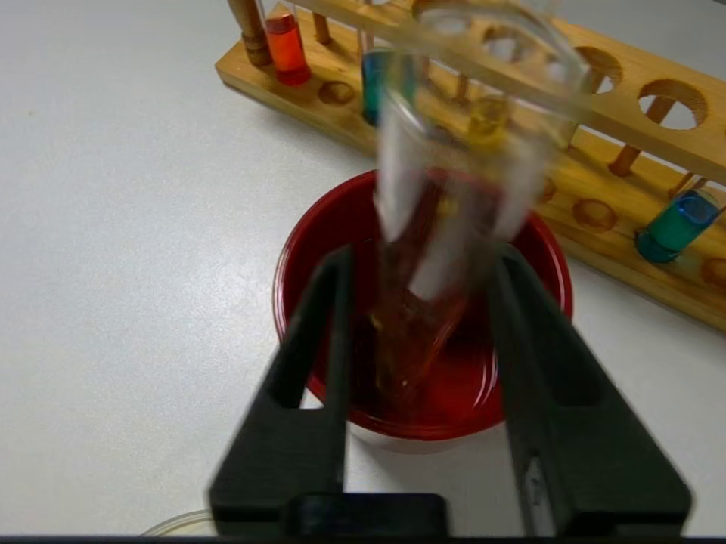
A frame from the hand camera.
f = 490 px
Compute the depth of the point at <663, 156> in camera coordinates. Estimated at 15.9 cm.
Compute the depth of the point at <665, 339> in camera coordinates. Estimated at 21.4 cm.
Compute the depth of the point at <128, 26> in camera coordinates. Estimated at 32.4 cm.
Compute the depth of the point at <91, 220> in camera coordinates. Estimated at 25.8 cm.
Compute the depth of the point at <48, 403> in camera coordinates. Estimated at 21.6 cm.
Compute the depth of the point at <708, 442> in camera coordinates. Estimated at 19.5 cm.
